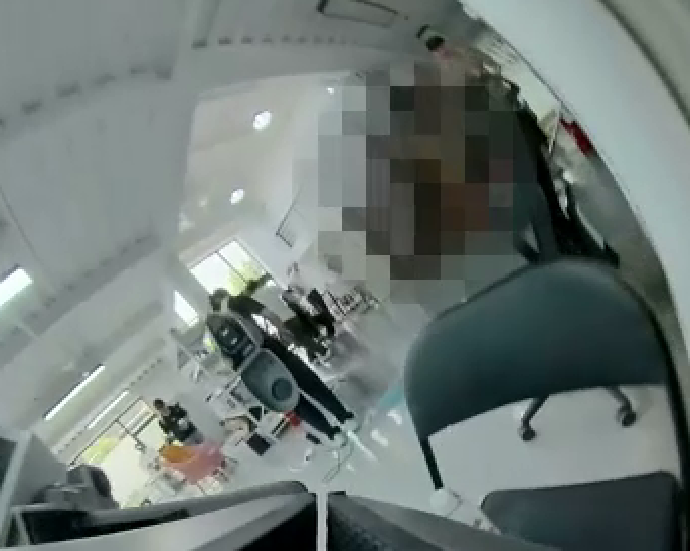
Tell me the distance from the viewpoint to the spot at [513, 364].
A: 18 centimetres
B: 40 centimetres
C: 27 centimetres
D: 12 centimetres
Answer:
B
Compute the norm of the vector from the spot at [141, 83] to the spot at [483, 459].
A: 619 centimetres
B: 294 centimetres
C: 1302 centimetres
Answer:
B
Quick check: how far is the spot at [332, 435] from the spot at [513, 364]?
A: 100 centimetres
B: 215 centimetres
C: 461 centimetres
Answer:
B
Is it the spot at [332, 435] or the spot at [483, 459] that's farther from the camera?
A: the spot at [483, 459]
B: the spot at [332, 435]
Answer:
B
Which is further off, the spot at [141, 83] or the spot at [161, 163]?
A: the spot at [141, 83]
B: the spot at [161, 163]
Answer:
B
Please estimate how far the spot at [268, 443] lies from the spot at [161, 163].
A: 325 centimetres
B: 482 centimetres
Answer:
A
